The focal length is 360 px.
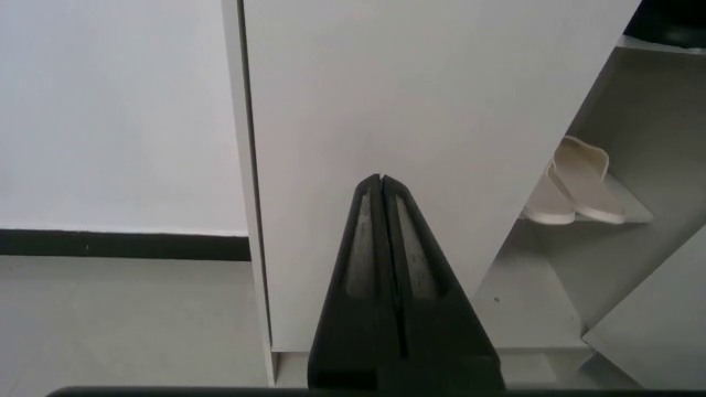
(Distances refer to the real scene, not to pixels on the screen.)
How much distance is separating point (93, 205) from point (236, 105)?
580 mm

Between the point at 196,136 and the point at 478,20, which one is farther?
the point at 196,136

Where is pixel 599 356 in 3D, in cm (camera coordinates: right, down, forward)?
(44.2, 27.2, 63.3)

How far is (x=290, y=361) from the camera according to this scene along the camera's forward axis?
1.999ft

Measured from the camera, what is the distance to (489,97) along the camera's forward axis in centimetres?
26.2

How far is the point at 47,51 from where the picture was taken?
490 millimetres

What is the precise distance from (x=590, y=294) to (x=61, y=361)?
88.0 cm

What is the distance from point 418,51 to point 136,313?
2.268 ft

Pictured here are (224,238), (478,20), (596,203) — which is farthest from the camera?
(224,238)

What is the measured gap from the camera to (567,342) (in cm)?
57.4

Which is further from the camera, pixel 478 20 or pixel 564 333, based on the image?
pixel 564 333

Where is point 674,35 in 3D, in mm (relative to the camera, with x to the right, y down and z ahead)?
(263, -136, 290)

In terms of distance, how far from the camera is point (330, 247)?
1.157 ft

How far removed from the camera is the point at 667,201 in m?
0.456

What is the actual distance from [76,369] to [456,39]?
2.427 feet

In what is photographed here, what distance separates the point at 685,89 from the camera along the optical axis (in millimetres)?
443

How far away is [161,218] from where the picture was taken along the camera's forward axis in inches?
27.29

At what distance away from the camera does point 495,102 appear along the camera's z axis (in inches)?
10.44

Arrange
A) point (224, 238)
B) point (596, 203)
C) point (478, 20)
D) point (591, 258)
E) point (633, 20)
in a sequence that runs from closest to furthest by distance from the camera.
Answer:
point (478, 20) < point (633, 20) < point (596, 203) < point (591, 258) < point (224, 238)

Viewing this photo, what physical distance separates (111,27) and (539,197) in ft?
1.960

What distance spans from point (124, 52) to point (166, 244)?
14.84 inches

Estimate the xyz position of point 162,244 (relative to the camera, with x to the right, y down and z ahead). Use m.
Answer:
(-0.377, 0.082, 0.726)
